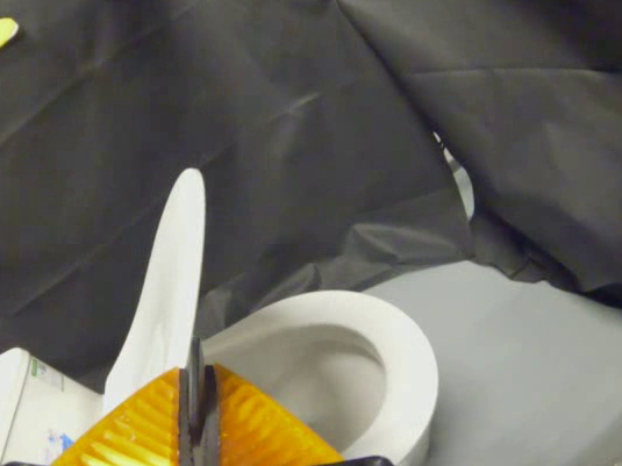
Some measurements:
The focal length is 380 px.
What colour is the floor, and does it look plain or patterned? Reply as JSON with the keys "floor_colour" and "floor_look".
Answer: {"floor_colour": "grey", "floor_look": "plain"}
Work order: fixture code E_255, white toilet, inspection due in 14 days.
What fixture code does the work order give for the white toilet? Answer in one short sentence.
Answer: The fixture code is E_255.
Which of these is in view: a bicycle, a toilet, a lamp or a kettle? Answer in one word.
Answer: Toilet
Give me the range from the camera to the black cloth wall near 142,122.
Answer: 80.9 cm.
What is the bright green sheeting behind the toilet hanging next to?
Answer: The sheeting is black, not green; it hangs beside the toilet.
